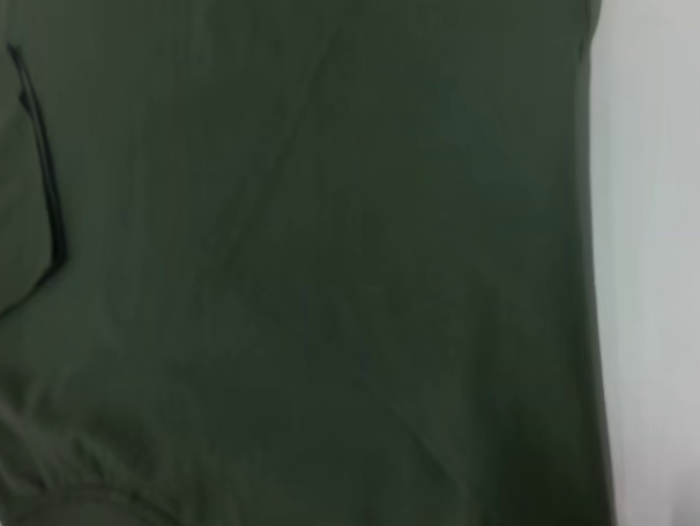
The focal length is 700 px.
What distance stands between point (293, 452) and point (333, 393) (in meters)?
0.033

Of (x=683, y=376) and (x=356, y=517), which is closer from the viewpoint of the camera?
(x=683, y=376)

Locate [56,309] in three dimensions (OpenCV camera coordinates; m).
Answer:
(-0.174, 0.027, 0.418)

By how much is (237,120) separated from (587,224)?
0.181 m

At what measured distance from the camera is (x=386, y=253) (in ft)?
0.889

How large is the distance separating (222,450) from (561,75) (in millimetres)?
212

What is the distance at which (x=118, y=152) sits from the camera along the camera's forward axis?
399mm

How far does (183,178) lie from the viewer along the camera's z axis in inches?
14.11

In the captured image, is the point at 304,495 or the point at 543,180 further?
the point at 304,495

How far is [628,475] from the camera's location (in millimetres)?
209

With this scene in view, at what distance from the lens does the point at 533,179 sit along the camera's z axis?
0.778 feet

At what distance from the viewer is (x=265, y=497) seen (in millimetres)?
298

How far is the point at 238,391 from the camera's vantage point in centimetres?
31.4

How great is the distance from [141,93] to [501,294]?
251mm

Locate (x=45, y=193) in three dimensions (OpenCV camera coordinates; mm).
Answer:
(-190, -43, 441)

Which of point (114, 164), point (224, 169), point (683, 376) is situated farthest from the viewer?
point (114, 164)

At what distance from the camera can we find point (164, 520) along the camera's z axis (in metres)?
0.334

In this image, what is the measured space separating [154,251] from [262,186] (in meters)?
0.082

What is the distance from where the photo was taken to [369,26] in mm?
290

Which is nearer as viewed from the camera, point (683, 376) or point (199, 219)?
point (683, 376)

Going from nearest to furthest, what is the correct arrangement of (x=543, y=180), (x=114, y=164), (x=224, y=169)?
(x=543, y=180), (x=224, y=169), (x=114, y=164)

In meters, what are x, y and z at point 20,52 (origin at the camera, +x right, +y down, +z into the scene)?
(-0.228, -0.146, 0.490)

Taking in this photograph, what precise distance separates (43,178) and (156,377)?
0.175m
